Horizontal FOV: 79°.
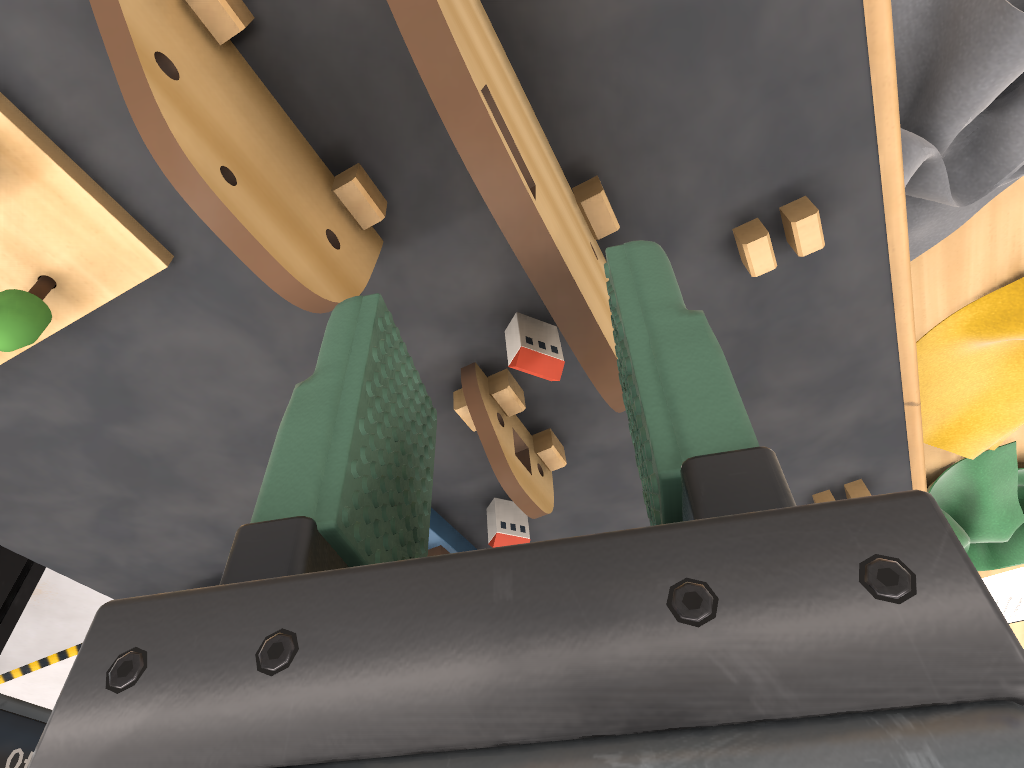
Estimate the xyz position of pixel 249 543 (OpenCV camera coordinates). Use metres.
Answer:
(-0.035, 0.021, 0.083)

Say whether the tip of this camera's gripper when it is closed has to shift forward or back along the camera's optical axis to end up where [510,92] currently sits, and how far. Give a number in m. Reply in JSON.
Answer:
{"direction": "forward", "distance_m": 0.055}

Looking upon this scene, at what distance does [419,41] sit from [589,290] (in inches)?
2.89

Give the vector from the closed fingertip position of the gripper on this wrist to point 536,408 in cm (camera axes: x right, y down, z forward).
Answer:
(1.4, 2.3, 23.2)

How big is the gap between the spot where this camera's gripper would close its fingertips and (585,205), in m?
0.15

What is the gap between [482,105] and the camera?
123 mm

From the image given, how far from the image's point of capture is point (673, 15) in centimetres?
22.9

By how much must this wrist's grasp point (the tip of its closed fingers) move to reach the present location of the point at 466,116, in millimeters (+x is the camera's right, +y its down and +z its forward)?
(-9, -44, -7)

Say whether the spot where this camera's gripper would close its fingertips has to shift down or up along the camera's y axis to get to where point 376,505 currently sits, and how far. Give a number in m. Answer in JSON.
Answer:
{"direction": "down", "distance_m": 0.028}

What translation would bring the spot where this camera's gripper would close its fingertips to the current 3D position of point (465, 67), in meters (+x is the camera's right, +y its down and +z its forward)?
(-0.009, -0.052, -0.010)

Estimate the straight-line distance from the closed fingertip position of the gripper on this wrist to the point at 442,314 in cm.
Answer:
18.6

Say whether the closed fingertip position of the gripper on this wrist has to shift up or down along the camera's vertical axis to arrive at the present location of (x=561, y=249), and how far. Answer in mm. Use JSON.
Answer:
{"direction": "up", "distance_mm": 22}

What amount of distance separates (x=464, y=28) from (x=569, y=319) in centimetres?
7.1

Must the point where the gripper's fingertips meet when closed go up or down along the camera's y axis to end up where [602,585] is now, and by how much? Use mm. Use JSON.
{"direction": "down", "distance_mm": 29}

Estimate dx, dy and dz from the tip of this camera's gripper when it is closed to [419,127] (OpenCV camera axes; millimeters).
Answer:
(-37, -94, 118)

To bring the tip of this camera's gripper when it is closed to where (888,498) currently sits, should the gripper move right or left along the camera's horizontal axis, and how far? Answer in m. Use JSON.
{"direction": "right", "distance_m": 0.038}

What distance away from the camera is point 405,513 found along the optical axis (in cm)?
11.1

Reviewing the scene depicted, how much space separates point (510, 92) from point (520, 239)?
0.07m

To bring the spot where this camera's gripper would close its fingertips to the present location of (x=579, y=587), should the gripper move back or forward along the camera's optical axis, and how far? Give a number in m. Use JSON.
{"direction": "back", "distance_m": 0.068}

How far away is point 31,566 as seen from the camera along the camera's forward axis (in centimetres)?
78.7
